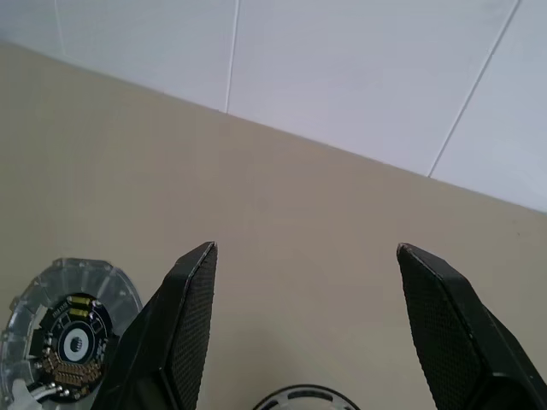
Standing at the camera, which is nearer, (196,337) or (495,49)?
(196,337)

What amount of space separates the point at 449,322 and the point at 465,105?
0.509m

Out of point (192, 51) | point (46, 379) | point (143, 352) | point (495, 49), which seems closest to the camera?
point (143, 352)

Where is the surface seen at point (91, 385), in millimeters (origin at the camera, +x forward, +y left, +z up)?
(165, 88, -90)

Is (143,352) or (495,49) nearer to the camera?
(143,352)

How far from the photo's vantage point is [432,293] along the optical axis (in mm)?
80

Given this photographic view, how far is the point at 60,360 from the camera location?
170 mm

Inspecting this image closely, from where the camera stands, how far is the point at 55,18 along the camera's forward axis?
613 mm

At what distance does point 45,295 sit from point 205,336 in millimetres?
135

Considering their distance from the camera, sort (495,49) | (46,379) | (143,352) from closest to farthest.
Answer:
1. (143,352)
2. (46,379)
3. (495,49)

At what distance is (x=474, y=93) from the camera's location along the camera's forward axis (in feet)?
1.551

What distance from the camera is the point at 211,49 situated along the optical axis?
1.854 feet

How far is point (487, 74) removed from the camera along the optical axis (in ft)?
1.494

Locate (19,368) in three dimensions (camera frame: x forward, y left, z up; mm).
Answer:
(170, 127, -83)

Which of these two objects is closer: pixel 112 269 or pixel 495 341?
pixel 495 341

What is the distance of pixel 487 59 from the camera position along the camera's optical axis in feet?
1.477

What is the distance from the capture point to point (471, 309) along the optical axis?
0.231ft

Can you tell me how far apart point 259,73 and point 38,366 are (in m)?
0.499

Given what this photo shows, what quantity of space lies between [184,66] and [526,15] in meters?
0.500

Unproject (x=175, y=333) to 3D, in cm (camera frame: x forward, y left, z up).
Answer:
(6.7, 1.9, -2.6)

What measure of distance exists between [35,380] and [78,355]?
0.080ft

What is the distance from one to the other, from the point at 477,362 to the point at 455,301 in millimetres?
13

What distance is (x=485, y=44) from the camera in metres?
0.437
